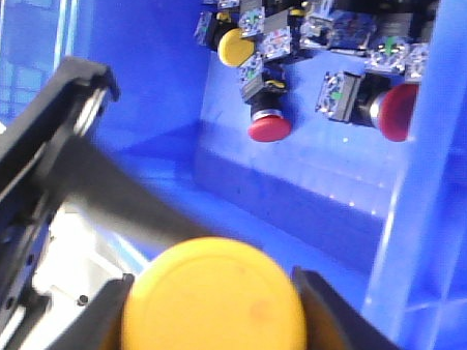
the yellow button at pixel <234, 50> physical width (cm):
3.2
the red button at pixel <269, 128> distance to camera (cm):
44.3
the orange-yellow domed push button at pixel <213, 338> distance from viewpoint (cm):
10.7
